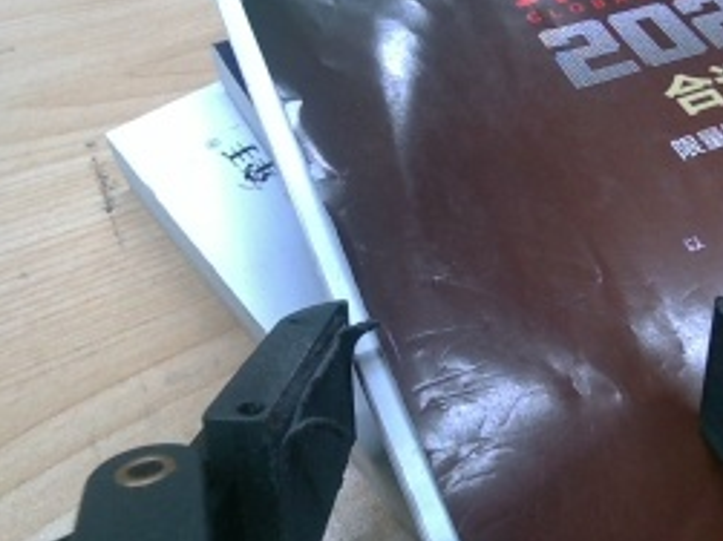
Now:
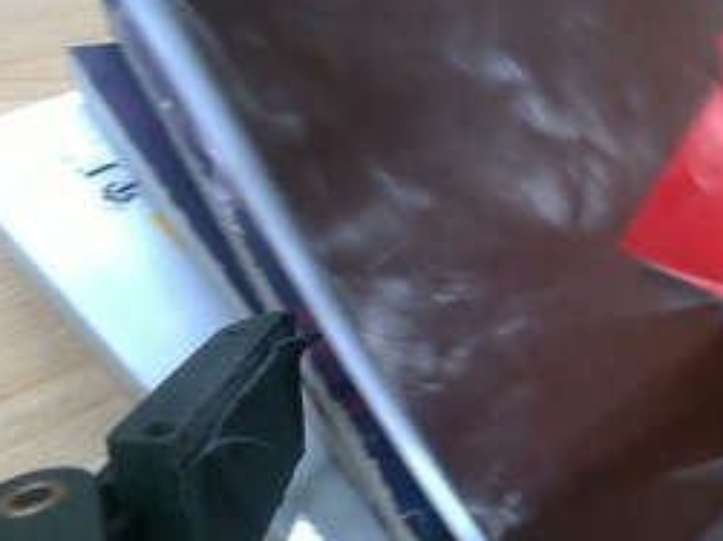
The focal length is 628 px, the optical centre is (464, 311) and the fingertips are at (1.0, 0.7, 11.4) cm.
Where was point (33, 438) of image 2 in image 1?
[190, 395]
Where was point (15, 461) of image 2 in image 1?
[177, 414]
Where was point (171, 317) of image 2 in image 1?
[300, 288]
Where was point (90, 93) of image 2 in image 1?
[229, 83]
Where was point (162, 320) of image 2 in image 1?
[293, 290]
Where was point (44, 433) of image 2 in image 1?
[199, 390]
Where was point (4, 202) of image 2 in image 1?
[163, 185]
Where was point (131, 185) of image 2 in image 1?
[267, 165]
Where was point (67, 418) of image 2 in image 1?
[217, 378]
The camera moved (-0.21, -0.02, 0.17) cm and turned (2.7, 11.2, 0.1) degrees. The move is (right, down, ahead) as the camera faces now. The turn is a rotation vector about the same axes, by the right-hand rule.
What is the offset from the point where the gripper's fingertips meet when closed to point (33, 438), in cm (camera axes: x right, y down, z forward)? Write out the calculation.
Same point in image 1: (190, 395)
Lens distortion: small
Corrected for the turn = (190, 395) rotated by (-2.7, -11.2, -0.1) degrees = (25, 438)
Shift in x = 25 − 33 = -8 px, too small to triangulate
Depth by eye ≈ 12.7 cm
Right of the camera = (x − centre x) × depth ÷ focal length = (33 − 464) × 12.7 ÷ 628 = -8.7 cm
Down from the camera = (y − centre y) × depth ÷ focal length = (438 − 311) × 12.7 ÷ 628 = 2.6 cm
From the fingertips = (right, down, depth) − fingertips = (-8.7, 2.6, 12.7) − (1.0, 0.7, 11.4) = (-9.7, 1.9, 1.3) cm
Between the fingers? no
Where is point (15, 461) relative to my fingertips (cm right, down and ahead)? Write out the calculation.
Same point in image 1: (177, 414)
Lens distortion: small
Corrected for the turn = (177, 414) rotated by (-2.7, -11.2, -0.1) degrees = (8, 460)
Shift in x = 8 − 15 = -7 px, too small to triangulate
Depth by eye ≈ 12.4 cm
Right of the camera = (x − centre x) × depth ÷ focal length = (15 − 464) × 12.4 ÷ 628 = -8.9 cm
Down from the camera = (y − centre y) × depth ÷ focal length = (461 − 311) × 12.4 ÷ 628 = 3.0 cm
From the fingertips = (right, down, depth) − fingertips = (-8.9, 3.0, 12.4) − (1.0, 0.7, 11.4) = (-9.9, 2.3, 1.0) cm
Between the fingers? no
